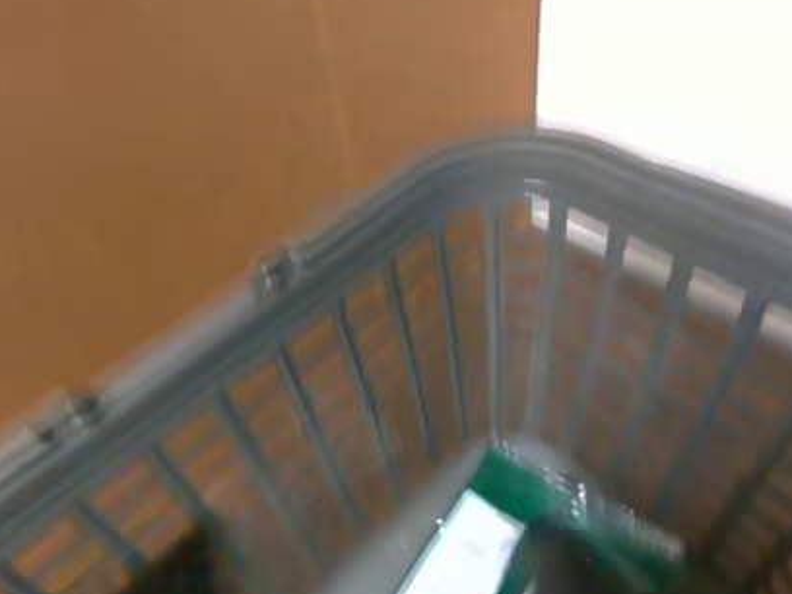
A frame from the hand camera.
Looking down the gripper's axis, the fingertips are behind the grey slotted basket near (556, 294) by 0.27 meters.
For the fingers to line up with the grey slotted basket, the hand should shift 0.11 meters to the right.
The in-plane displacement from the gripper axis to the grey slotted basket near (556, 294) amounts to 0.11 meters to the right and 0.08 meters down.
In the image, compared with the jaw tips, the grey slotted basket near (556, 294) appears higher.
